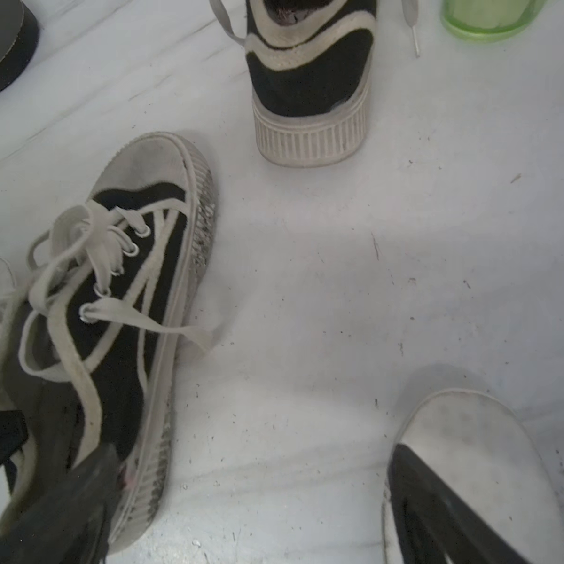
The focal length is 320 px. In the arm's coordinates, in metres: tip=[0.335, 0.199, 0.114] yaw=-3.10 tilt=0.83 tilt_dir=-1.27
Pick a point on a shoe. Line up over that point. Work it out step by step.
Shoe: pixel (117, 317)
Where the gripper would land: (300, 432)
Offset right in the picture ≈ -0.084 m
Offset up in the picture ≈ 0.054 m
Picture right, in the arm's axes = (cos(yaw), sin(yaw)) = (cos(-3.10), sin(-3.10)) = (-0.999, -0.042)
Picture up, in the arm's axes = (-sin(yaw), cos(yaw)) = (0.042, -0.999)
Move = offset right × picture right + offset up × picture up = -0.084 × (-0.999, -0.042) + 0.054 × (0.042, -0.999) = (0.086, -0.050) m
New position = tip + move = (0.335, 0.199) + (0.086, -0.050) = (0.421, 0.149) m
Distance to move = √(0.086² + (-0.050)²) = 0.099 m
Lined up to begin with (within 0.02 m)? 0.099 ≥ 0.02, so no
